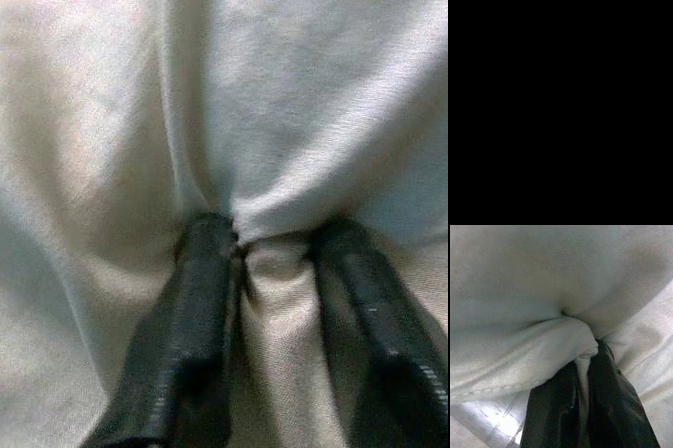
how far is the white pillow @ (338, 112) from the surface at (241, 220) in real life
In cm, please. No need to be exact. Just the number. 3
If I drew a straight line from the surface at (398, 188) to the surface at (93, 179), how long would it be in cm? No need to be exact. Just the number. 6
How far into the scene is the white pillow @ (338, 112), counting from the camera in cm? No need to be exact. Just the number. 7
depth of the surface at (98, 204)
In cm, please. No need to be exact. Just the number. 8
